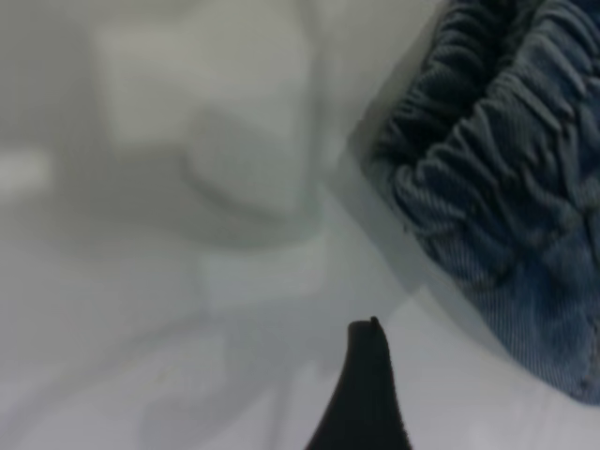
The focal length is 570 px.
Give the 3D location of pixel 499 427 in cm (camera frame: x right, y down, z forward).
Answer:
(7.4, 7.5, 22.2)

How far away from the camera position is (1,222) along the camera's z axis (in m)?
0.14

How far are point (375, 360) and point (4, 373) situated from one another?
0.326ft

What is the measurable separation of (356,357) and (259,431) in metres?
0.09

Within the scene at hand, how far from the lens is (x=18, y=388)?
0.489 feet

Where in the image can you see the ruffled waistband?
(497, 178)

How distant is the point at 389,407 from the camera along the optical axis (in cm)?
9.3

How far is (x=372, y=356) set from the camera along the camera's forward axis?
10.7 centimetres

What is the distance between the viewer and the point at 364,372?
0.334 ft

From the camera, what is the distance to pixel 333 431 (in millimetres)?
85

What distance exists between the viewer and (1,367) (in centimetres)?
14.7

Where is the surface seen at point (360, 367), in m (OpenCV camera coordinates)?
(0.010, 0.024, 0.104)

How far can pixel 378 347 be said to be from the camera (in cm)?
11.1
